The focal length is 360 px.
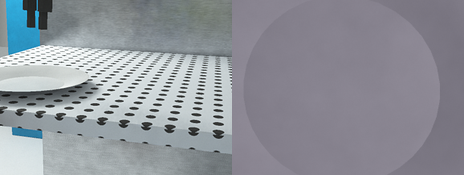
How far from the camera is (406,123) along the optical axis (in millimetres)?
267

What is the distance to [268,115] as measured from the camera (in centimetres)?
26.7

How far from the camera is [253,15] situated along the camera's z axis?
9.61 inches

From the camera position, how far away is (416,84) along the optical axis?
0.258m

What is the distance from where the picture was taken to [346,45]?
0.252 m

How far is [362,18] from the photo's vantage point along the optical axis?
0.247 metres

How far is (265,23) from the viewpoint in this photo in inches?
9.77

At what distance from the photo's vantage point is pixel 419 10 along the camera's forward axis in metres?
0.242
